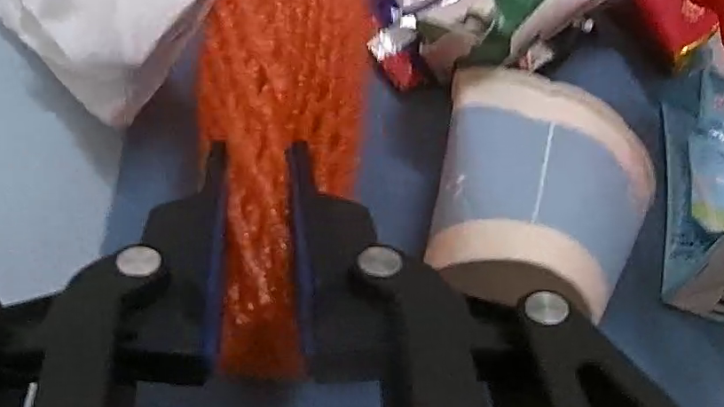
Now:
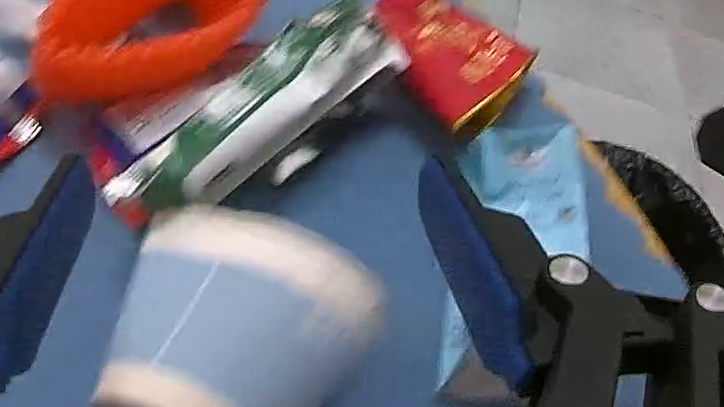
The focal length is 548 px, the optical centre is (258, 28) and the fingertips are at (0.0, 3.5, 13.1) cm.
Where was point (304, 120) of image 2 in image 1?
[581, 11]
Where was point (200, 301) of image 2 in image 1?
[549, 162]
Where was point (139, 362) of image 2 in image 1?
[513, 221]
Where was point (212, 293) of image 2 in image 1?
[556, 157]
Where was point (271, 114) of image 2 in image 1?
out of view
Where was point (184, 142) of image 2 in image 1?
[501, 1]
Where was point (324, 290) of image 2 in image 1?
[632, 170]
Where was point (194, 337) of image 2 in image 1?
[555, 199]
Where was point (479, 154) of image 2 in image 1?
[700, 86]
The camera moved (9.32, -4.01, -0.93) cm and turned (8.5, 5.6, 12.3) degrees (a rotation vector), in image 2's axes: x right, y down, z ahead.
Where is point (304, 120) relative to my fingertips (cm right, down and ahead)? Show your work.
In image 1: (581, 11)
Lens distortion: too large to triangulate
Depth by eye ~ 22.1 cm
Right of the camera = (x - centre x) * depth / focal length = (304 - 258) * 22.1 / 548 = 1.9 cm
Down from the camera = (y - centre y) * depth / focal length = (120 - 28) * 22.1 / 548 = 3.7 cm
From the fingertips = (right, down, depth) - fingertips = (1.9, 3.7, 22.1) - (0.0, 3.5, 13.1) = (1.9, 0.2, 9.0) cm
Is that point where the fingertips would close? no
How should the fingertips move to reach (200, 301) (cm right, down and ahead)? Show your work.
In image 1: (549, 162)
Lens distortion: too large to triangulate
Depth by eye ~ 14.1 cm
Right of the camera ~ -1.7 cm
Down from the camera ~ 7.7 cm
From the fingertips = (right, down, depth) - fingertips = (-1.7, 7.7, 14.1) - (0.0, 3.5, 13.1) = (-1.7, 4.2, 1.0) cm
Is that point where the fingertips would close? no
